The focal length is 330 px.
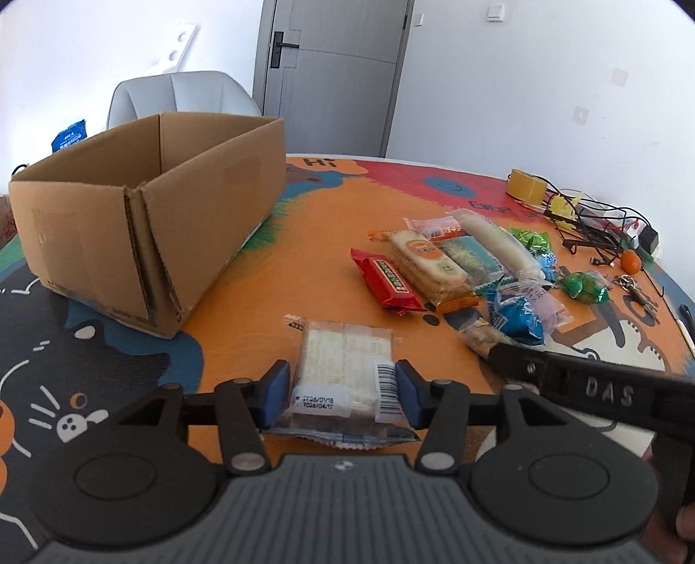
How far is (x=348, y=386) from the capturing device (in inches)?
5.22

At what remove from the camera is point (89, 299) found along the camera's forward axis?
0.16m

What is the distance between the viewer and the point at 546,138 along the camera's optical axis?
2.702 feet

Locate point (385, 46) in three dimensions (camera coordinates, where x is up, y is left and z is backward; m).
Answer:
(1.485, -0.263, -1.540)

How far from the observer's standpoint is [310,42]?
1.43m

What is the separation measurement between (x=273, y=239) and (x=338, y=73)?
1.80 m

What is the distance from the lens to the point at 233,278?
23.5cm

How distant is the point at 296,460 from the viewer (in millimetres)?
59

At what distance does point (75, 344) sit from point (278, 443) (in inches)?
6.00

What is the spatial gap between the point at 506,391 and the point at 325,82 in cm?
198.7

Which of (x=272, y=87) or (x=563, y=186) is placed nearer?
(x=563, y=186)

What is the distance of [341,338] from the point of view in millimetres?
158

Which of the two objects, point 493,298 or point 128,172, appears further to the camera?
point 128,172

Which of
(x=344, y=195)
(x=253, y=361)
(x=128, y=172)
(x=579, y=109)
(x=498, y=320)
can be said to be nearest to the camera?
(x=253, y=361)

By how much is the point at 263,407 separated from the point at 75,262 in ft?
0.49

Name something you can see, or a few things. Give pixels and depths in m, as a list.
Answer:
- orange table mat (269, 278): 0.242 m
- white cracker pack (343, 373): 0.140 m
- cardboard box (152, 226): 0.129 m

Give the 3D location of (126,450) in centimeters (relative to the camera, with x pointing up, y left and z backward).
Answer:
(-3.6, 4.8, -5.4)

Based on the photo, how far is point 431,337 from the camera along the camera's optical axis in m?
0.21
